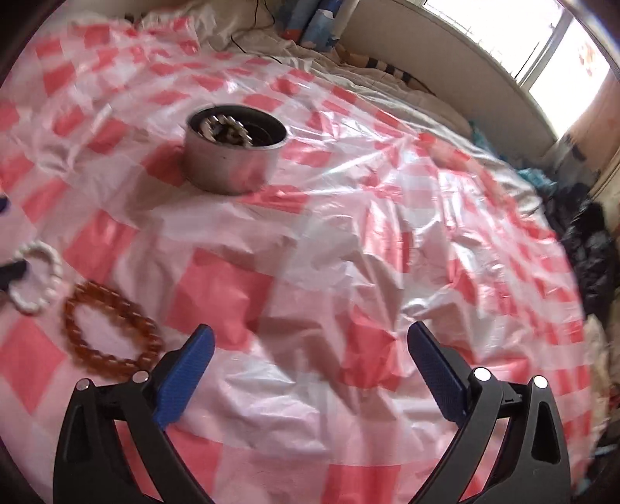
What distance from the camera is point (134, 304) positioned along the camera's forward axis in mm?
117

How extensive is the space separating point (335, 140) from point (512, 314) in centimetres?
34.7

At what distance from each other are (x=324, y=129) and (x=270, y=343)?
12.61 inches

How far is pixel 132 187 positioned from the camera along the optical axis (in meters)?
0.157

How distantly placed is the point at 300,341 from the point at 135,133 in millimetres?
260

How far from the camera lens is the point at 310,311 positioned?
145mm

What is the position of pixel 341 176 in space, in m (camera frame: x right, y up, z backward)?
(0.035, 0.096, -0.260)

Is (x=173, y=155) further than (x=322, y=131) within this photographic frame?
No

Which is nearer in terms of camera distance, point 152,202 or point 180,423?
point 180,423

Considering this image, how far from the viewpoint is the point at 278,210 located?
0.182 metres

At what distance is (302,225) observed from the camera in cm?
17.6

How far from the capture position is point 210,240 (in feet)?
0.511

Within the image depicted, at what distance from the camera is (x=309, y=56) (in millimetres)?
560

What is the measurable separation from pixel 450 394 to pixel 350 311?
92mm

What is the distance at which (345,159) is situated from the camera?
28.4 cm

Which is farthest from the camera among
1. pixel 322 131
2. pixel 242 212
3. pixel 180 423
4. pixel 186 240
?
pixel 322 131

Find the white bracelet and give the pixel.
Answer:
(55, 267)

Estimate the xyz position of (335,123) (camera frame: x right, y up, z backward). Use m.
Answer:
(0.040, 0.228, -0.350)

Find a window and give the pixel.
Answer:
(558, 46)

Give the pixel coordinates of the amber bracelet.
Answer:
(70, 321)
